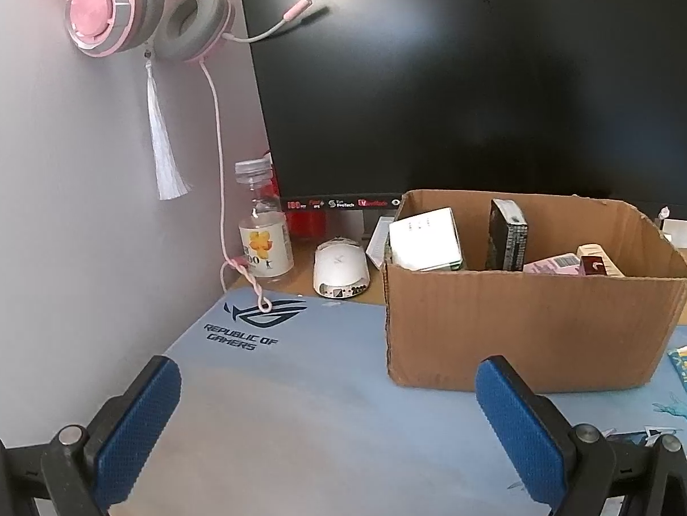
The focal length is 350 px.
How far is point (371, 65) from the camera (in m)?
0.28
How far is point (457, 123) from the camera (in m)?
0.28
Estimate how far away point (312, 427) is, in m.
0.23
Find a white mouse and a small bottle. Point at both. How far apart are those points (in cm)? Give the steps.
White mouse: pixel (341, 268), depth: about 37.7 cm
Small bottle: pixel (265, 235), depth: about 37.9 cm
Offset in the image plane: about 9.0 cm
Depth offset = 37.9 - 37.7 = 0.2 cm
Total distance = sqrt(offset in the image plane^2 + depth offset^2) = sqrt(9.0^2 + 0.2^2) = 9.0 cm
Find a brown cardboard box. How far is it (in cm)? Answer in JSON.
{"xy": [571, 333], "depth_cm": 17.8}
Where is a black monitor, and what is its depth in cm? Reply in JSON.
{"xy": [496, 37], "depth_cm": 23.2}
